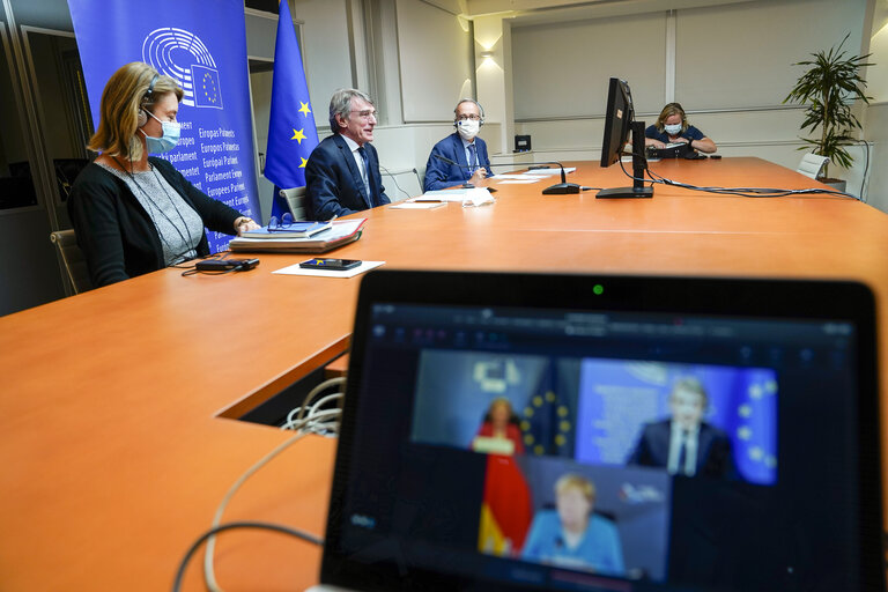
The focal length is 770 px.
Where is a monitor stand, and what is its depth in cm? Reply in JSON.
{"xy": [636, 170], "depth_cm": 293.6}
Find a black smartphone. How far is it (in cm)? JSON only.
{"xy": [331, 264], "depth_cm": 196.3}
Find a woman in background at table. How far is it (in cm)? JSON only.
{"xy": [140, 186], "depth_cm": 244.5}
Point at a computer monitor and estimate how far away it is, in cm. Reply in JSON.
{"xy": [620, 139], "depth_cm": 288.1}
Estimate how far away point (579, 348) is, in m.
1.00
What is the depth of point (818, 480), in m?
0.95
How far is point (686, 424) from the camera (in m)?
0.96
